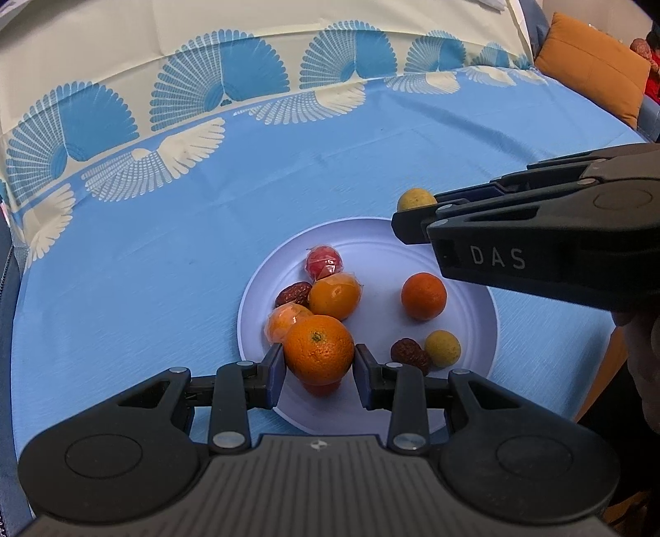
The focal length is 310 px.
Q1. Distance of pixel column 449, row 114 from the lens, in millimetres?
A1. Roughly 457 millimetres.

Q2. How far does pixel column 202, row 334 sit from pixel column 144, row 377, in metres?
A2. I'd say 0.066 metres.

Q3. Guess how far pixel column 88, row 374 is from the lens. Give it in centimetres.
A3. About 22.0 centimetres from the camera.

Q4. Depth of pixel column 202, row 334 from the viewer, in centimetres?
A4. Roughly 24.8 centimetres from the viewpoint.

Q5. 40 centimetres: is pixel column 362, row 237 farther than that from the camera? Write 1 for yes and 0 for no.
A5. 0

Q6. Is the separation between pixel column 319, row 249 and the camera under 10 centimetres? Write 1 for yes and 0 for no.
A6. 0

